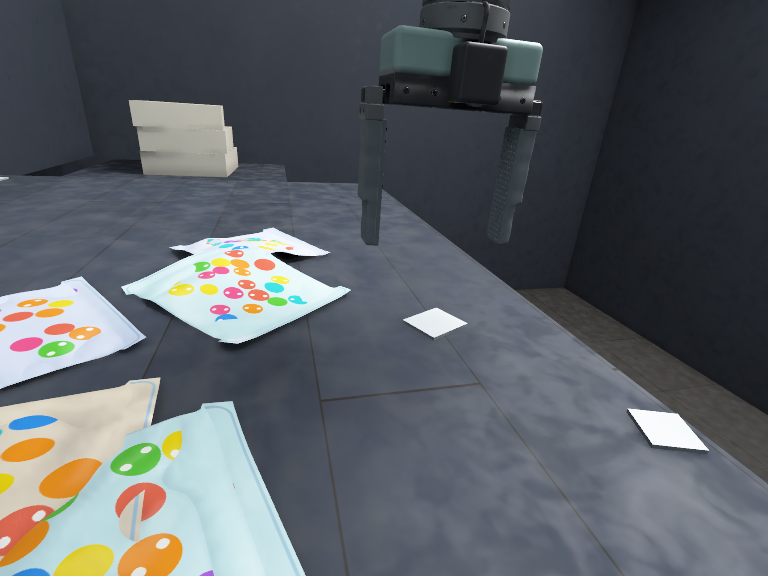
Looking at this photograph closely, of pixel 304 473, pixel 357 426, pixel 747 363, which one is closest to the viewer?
pixel 304 473

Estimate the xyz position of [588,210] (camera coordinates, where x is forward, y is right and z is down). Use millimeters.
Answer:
(2426, 1235, -468)

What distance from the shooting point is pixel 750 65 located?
5.161 ft

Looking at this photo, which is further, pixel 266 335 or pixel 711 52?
pixel 711 52

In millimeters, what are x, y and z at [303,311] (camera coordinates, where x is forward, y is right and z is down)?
(388, -78, 23)

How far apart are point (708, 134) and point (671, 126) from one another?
19.4 cm

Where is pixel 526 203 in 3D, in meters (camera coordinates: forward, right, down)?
(2.348, 0.833, -0.494)

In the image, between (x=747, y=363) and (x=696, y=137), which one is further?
(x=696, y=137)

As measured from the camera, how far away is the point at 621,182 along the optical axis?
2185 millimetres

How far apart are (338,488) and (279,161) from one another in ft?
6.31

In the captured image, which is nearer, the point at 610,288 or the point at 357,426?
the point at 357,426

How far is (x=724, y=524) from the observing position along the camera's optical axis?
20.6 centimetres

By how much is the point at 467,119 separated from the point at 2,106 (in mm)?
1804

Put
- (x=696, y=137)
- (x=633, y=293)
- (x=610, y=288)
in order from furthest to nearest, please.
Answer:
(x=610, y=288) > (x=633, y=293) > (x=696, y=137)

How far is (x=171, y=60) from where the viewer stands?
1673mm

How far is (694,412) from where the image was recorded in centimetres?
155.2

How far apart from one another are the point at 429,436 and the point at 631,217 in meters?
2.33

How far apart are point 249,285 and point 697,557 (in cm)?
39.1

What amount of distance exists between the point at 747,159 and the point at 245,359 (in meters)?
2.09

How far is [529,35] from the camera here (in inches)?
77.85

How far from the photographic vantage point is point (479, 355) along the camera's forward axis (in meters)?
0.34

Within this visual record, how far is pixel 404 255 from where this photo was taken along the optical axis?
56.9 cm

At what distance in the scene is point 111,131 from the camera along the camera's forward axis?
172.1 cm
